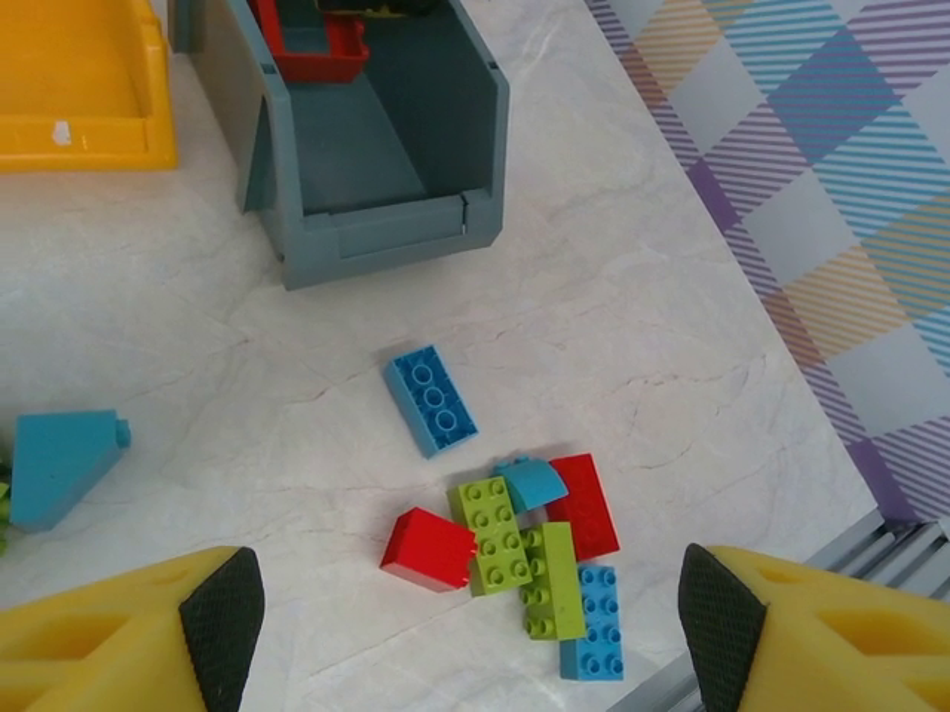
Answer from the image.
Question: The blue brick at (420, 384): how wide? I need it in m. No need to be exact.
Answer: 0.04 meters

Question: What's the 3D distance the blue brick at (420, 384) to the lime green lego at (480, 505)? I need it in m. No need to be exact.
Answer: 0.08 meters

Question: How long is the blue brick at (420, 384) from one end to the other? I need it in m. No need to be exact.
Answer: 0.06 meters

